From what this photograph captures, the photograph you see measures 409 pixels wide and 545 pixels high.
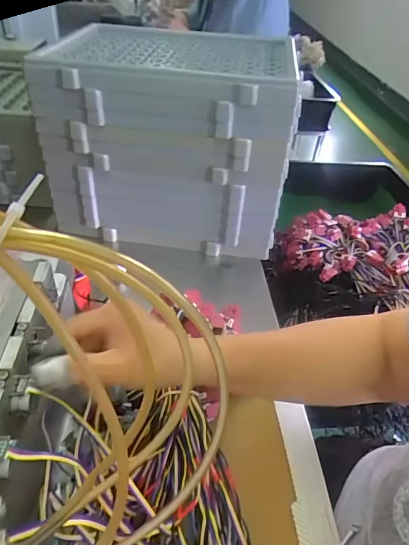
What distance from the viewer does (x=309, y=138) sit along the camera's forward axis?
86.97 inches

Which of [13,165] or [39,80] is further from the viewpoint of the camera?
[13,165]

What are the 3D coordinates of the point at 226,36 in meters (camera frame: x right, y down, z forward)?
(0.040, -0.419, 0.721)

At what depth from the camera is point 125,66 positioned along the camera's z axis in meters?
0.571

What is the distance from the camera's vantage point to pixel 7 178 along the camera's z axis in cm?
79.2

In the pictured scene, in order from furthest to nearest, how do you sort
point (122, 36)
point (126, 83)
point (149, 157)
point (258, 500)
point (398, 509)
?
point (122, 36) → point (149, 157) → point (126, 83) → point (258, 500) → point (398, 509)

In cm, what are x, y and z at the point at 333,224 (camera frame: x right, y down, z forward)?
(27.5, -10.2, 86.8)

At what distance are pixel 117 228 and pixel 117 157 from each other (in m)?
0.143

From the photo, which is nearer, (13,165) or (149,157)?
(149,157)

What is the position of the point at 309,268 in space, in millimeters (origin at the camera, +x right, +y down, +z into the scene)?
(212, -9, 823)

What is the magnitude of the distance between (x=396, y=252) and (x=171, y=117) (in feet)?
1.742

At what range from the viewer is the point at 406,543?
20.7 centimetres

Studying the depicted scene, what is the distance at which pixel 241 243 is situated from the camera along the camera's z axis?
0.730 m

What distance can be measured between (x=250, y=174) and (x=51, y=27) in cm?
81.2

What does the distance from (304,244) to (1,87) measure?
28.27 inches

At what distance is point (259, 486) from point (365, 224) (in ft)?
1.997

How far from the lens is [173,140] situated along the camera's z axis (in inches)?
24.61

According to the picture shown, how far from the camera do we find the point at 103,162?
0.666m

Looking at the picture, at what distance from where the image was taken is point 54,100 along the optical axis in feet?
1.978

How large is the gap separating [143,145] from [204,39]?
0.261 m

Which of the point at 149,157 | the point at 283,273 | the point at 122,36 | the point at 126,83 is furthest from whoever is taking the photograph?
the point at 283,273

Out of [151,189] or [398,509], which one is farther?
[151,189]

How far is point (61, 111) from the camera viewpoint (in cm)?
61.5
